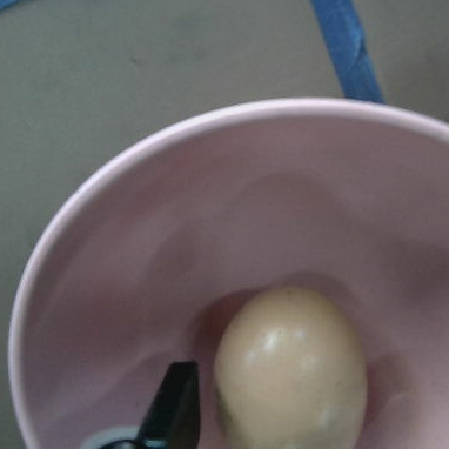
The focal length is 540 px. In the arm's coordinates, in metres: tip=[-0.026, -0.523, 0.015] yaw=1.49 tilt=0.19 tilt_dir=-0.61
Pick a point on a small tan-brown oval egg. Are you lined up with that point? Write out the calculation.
Small tan-brown oval egg: at (292, 381)
Going straight down, the gripper lands at: (332, 382)
Offset right in the picture: about -0.009 m
Offset up in the picture: about 0.017 m
Picture right, in the arm's axes = (cos(yaw), sin(yaw)) = (cos(1.49), sin(1.49)) = (0.081, 0.997)
Picture up, in the arm's axes = (-sin(yaw), cos(yaw)) = (-0.997, 0.081)
Move = offset right * picture right + offset up * picture up = -0.009 * (0.081, 0.997) + 0.017 * (-0.997, 0.081) = (-0.018, -0.008) m
Goal = tip + move = (-0.026, -0.523) + (-0.018, -0.008) = (-0.044, -0.531) m
Length of the move = sqrt((-0.018)^2 + (-0.008)^2) = 0.01970 m
Lined up (within 0.02 m)? 0.01970 < 0.02, so yes
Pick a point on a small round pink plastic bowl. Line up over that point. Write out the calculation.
Small round pink plastic bowl: at (444, 233)
Going straight down, the gripper lands at: (332, 382)
Offset right in the picture: about 0.029 m
Offset up in the picture: about 0.049 m
Picture right, in the arm's axes = (cos(yaw), sin(yaw)) = (cos(1.49), sin(1.49)) = (0.081, 0.997)
Picture up, in the arm's axes = (-sin(yaw), cos(yaw)) = (-0.997, 0.081)
Move = offset right * picture right + offset up * picture up = 0.029 * (0.081, 0.997) + 0.049 * (-0.997, 0.081) = (-0.047, 0.033) m
Goal = tip + move = (-0.026, -0.523) + (-0.047, 0.033) = (-0.073, -0.490) m
Length of the move = sqrt((-0.047)^2 + 0.033^2) = 0.057 m
Lined up before moving (within 0.02 m)? 0.057 >= 0.02, so no
